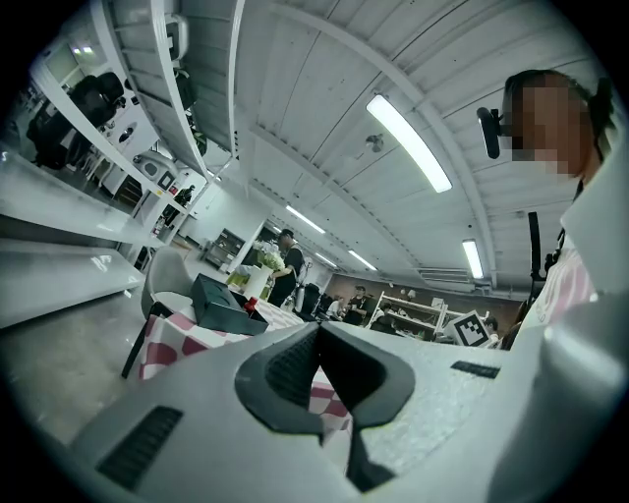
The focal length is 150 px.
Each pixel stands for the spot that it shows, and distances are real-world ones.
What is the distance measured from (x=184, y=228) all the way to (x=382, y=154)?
18.515ft

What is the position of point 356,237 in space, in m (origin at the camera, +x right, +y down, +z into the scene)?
(1.203, -0.370, 4.347)

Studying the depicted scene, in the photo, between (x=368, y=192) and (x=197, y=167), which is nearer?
(x=197, y=167)

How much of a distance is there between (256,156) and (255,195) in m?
1.688

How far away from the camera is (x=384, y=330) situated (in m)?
2.229

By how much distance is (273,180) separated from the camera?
3727 mm

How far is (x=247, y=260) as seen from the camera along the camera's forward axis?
5.101 meters

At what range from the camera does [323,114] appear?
62.72 inches

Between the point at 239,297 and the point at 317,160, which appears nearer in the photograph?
the point at 239,297

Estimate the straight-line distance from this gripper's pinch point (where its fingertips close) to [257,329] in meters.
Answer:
0.496

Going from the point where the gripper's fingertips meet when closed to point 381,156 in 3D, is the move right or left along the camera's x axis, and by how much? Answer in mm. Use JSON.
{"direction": "right", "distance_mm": 907}

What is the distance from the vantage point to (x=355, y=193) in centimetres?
274.3

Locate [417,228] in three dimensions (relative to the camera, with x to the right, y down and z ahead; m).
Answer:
(2.035, -0.427, 2.651)

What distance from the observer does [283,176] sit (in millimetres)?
3372

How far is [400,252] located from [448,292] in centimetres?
201.5

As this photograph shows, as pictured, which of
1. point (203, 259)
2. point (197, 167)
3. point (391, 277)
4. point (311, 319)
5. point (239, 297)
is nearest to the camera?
point (239, 297)

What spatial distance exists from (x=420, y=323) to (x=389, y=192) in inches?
131.01

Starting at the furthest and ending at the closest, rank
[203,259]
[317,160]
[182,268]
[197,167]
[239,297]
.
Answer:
[203,259] > [317,160] > [197,167] > [182,268] > [239,297]

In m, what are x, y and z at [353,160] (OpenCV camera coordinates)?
(0.491, -1.173, 1.762)

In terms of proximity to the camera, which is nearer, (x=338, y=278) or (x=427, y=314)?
(x=427, y=314)

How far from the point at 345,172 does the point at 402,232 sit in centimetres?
181.6

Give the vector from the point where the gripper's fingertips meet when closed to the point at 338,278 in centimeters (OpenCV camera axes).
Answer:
(80.8, 99.1, 516.3)

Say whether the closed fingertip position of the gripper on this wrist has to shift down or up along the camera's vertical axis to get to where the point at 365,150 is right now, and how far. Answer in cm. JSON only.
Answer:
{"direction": "up", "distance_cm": 126.2}

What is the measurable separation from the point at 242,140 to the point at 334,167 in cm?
185.7

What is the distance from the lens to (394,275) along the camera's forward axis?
15.411 ft

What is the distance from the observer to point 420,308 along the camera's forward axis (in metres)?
3.454

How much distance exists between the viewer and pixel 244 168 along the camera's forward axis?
3275 mm
